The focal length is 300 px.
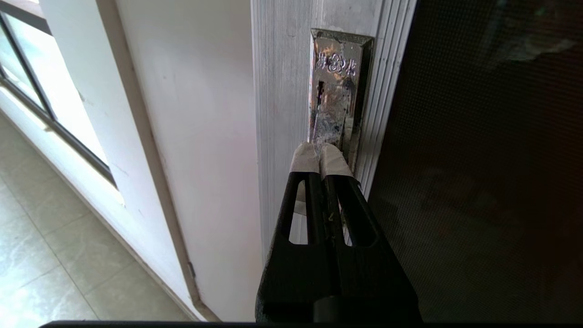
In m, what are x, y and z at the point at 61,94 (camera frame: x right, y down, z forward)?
(-1.098, -0.330, 1.401)

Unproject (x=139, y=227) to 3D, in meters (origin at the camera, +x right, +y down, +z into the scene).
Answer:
(-0.676, 0.281, 1.308)

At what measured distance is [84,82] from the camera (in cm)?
88.6

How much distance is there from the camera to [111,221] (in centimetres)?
170.8

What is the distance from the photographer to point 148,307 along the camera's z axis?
1488 millimetres

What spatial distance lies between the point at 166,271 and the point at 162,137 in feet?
2.777

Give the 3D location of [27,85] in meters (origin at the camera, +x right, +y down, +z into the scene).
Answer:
(-1.708, -0.509, 1.897)

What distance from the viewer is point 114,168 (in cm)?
111.6

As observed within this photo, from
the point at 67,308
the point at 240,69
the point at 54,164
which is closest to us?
the point at 240,69

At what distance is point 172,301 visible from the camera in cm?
151.4

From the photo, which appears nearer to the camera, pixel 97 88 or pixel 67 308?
pixel 97 88

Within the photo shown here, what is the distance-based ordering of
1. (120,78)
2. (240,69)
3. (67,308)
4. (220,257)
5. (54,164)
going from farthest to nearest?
(54,164) > (67,308) > (220,257) > (120,78) > (240,69)

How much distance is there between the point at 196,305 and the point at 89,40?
1115 mm

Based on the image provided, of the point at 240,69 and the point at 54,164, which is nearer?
the point at 240,69

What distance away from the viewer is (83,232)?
1.857 meters

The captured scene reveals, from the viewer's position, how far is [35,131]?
211.4 cm

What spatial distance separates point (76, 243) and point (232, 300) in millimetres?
1356

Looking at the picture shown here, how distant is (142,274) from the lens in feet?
5.348

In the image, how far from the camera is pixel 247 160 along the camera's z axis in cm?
55.6

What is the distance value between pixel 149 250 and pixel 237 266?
789 millimetres

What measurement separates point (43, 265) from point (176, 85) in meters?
1.765

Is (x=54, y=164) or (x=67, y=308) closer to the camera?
(x=67, y=308)

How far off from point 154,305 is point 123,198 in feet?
2.068
